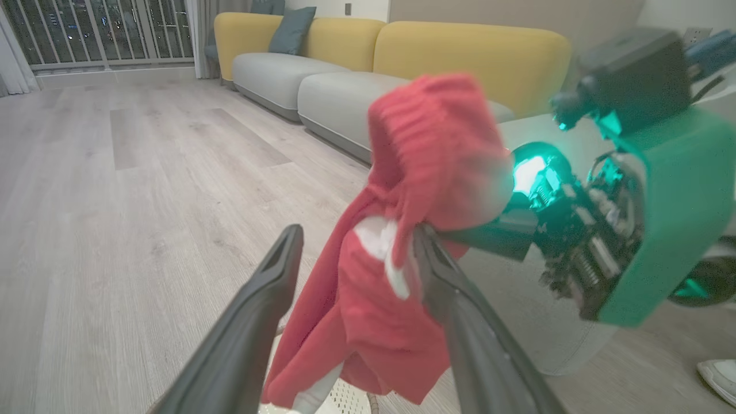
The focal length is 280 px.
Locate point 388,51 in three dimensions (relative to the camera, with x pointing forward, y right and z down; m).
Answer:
(1.920, 0.163, -1.005)

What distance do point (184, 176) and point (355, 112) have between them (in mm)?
853

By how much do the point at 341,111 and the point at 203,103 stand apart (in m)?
1.643

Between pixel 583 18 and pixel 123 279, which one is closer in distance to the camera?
pixel 123 279

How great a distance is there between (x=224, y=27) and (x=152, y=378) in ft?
10.016

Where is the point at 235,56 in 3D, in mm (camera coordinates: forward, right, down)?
(2788, -1304, -1422)

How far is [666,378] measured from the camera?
592 millimetres

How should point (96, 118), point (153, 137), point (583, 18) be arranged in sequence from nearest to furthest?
point (583, 18)
point (153, 137)
point (96, 118)

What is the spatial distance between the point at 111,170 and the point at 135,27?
3.057 metres

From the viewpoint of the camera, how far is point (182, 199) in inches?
44.05

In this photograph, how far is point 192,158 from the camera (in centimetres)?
145.1

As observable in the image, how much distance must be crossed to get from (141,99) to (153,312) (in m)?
2.570

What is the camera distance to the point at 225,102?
251.2 centimetres

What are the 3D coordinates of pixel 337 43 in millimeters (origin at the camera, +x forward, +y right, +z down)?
(2285, -225, -1257)

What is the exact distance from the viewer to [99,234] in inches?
35.50

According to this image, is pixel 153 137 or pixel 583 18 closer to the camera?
pixel 583 18

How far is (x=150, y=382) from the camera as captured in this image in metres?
0.539

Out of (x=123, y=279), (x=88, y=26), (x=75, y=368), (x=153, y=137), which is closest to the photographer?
(x=75, y=368)

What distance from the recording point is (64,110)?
2061mm

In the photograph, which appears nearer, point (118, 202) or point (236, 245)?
point (236, 245)

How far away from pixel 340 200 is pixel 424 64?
109.2cm

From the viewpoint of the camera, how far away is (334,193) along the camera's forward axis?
1228mm

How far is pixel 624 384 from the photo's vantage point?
0.583 metres
